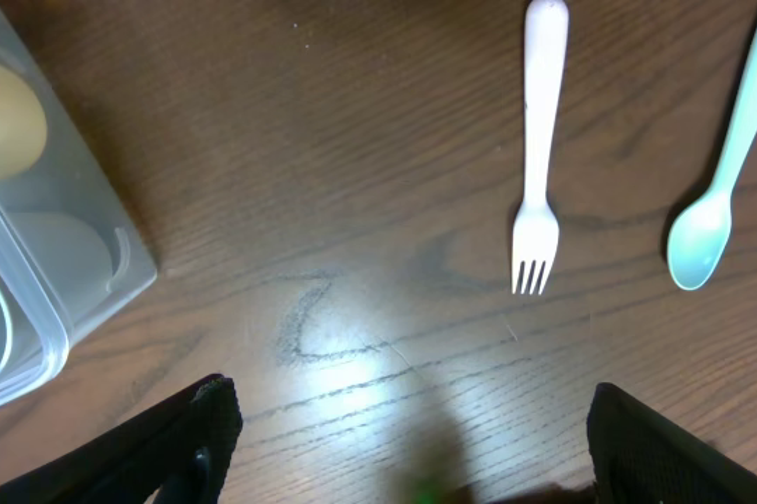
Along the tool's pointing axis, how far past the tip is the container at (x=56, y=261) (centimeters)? Approx. 9.6 centimeters.
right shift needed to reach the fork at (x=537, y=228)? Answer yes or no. yes
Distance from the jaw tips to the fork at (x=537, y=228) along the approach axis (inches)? 6.4 inches or so.
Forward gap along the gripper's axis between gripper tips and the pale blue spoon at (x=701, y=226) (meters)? Roughly 0.164 meters.
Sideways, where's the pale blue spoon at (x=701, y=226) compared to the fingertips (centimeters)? Should be 16.3 centimeters to the right.
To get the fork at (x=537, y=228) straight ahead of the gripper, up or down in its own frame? Move the gripper down.
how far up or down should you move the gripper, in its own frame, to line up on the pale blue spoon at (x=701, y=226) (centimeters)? Move the gripper 2.1 centimeters down.
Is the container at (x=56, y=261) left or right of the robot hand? Left, no doubt.
